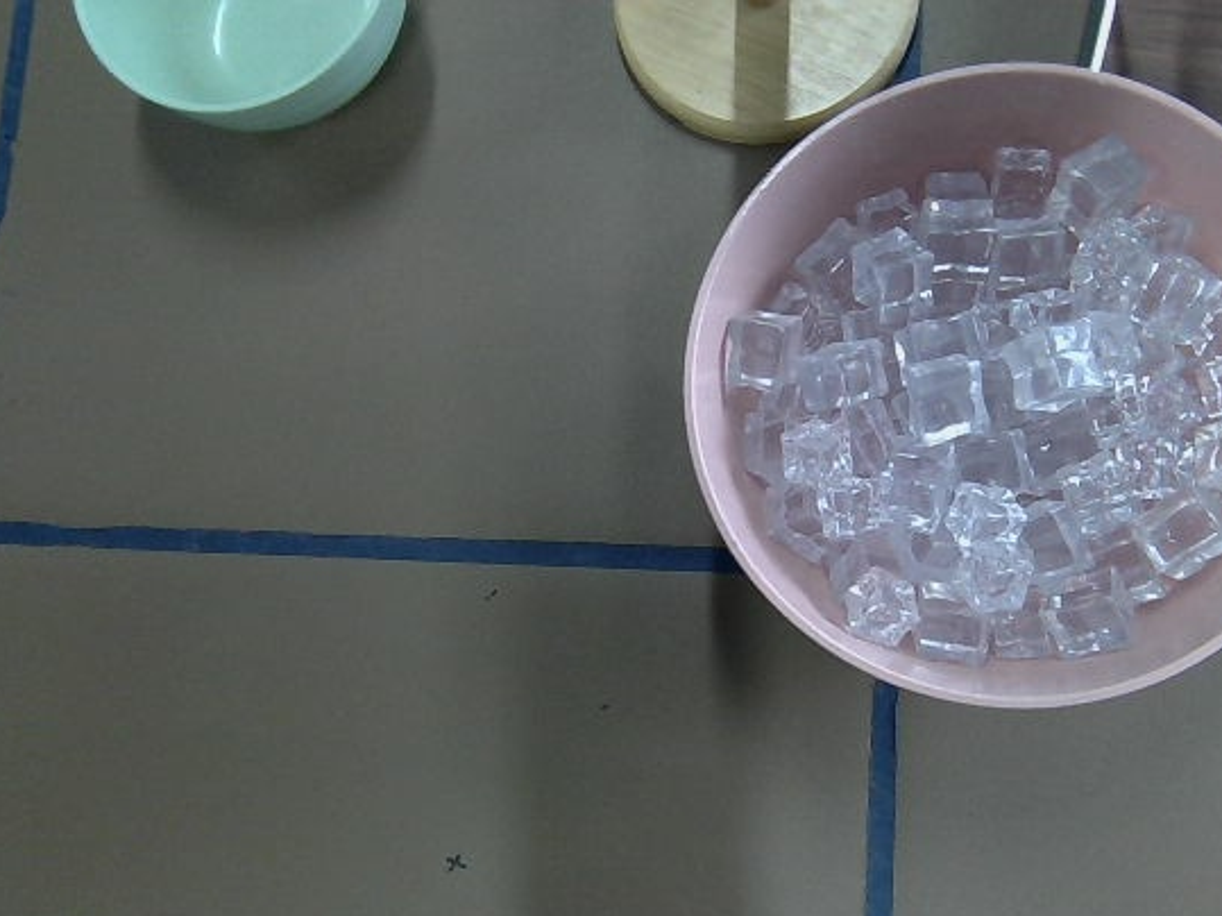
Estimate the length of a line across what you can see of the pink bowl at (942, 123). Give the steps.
Actual size ≈ 20.3 cm
Edges: (1022, 64), (1022, 706)
Size in pixels = 706 - 64 = 642 px
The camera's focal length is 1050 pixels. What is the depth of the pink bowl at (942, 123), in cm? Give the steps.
Depth = focal length * actual size / size in pixels = 1050 * 20.3 / 642 = 33.2 cm
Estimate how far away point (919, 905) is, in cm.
40.0
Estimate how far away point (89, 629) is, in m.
0.445
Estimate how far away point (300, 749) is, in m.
0.430
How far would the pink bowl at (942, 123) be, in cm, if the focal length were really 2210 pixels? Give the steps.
Depth = focal length * actual size / size in pixels = 2210 * 20.3 / 642 = 69.9 cm
